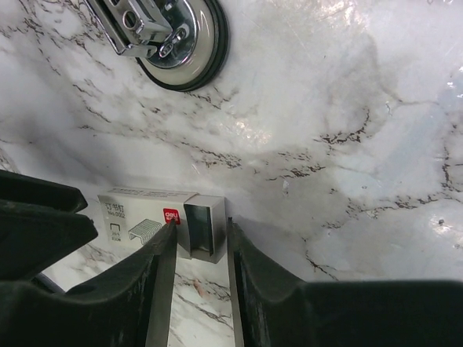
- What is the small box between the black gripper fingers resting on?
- The small box is resting on the pale, veined surface.
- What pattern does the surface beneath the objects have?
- It has a marble-like pattern of dark veins on a pale background.
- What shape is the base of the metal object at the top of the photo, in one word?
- Round
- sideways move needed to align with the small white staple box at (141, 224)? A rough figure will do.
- left 3 cm
